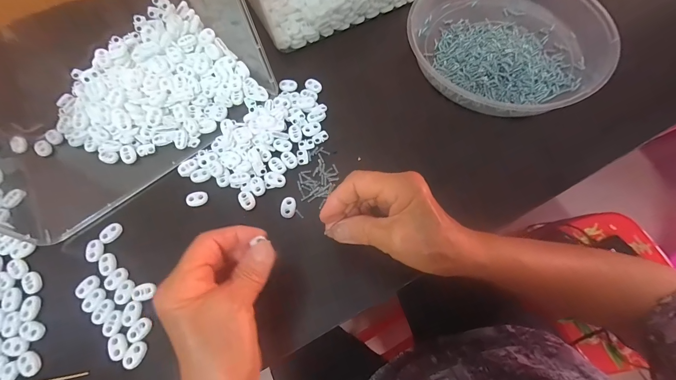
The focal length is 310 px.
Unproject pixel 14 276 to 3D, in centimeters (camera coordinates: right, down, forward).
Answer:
(-32.1, 8.6, 30.6)

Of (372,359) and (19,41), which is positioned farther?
(372,359)

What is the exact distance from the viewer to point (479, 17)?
0.431 metres

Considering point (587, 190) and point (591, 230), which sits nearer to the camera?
point (591, 230)

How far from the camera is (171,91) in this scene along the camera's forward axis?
37.0 cm

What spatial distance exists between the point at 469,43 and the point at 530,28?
9.9 centimetres

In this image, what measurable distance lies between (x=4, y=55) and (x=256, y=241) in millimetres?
341

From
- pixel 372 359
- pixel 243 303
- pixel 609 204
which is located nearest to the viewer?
pixel 243 303

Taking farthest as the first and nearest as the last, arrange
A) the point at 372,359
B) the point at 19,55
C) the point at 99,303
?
the point at 372,359 > the point at 19,55 > the point at 99,303

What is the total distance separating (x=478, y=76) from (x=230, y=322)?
358 mm

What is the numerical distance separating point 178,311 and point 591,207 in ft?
4.339

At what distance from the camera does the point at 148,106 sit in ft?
1.184

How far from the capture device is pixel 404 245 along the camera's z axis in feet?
0.731

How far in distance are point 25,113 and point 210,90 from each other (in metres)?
0.208

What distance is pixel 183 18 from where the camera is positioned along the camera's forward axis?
1.230 feet

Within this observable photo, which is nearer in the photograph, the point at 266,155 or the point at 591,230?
the point at 266,155

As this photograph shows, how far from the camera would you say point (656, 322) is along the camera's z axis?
0.761ft

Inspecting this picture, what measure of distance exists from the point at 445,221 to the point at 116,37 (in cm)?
41.6

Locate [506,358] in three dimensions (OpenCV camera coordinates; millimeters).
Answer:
(180, 179, 330)

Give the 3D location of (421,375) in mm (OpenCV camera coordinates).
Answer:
(95, 211, 351)

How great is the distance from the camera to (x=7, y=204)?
0.339m

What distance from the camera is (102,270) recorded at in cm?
30.4

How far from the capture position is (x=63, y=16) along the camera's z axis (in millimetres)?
331
